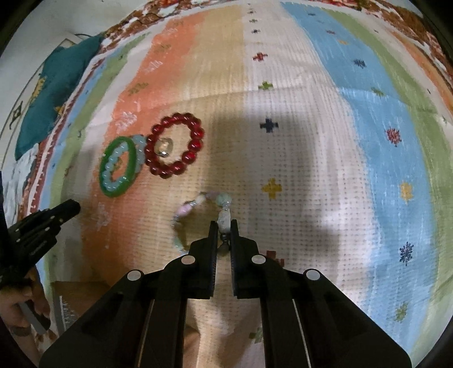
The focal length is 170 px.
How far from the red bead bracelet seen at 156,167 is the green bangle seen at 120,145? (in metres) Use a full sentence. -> The vector from the green bangle seen at 120,145 to the red bead bracelet seen at 156,167 has a length of 0.080 m.
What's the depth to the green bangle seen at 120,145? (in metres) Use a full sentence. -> In this image, the depth of the green bangle seen at 120,145 is roughly 0.190 m.
